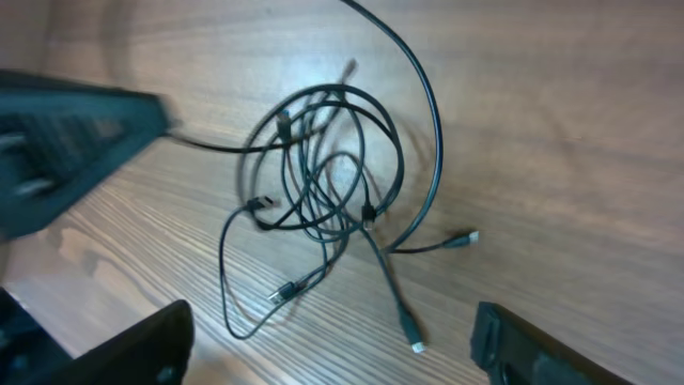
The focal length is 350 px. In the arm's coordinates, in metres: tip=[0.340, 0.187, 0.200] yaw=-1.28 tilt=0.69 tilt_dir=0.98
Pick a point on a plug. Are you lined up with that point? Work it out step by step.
Plug: pixel (468, 237)
Spot straight below the gripper: (459, 255)
Gap right in the picture: about 0.007 m
Gap up in the picture: about 0.014 m
Picture right, in the arm's axes = (cos(yaw), sin(yaw)) = (cos(-1.28), sin(-1.28)) = (0.287, -0.958)
Picture up, in the arm's axes = (-sin(yaw), cos(yaw)) = (0.958, 0.287)
Move = gap right * picture right + gap up * picture up = 0.007 * (0.287, -0.958) + 0.014 * (0.958, 0.287) = (0.015, -0.003) m
New position = tip + move = (0.340, 0.187) + (0.015, -0.003) = (0.355, 0.184) m
Distance to move = sqrt(0.015^2 + (-0.003)^2) = 0.015 m
Lined up (within 0.02 m)? 0.015 < 0.02, so yes
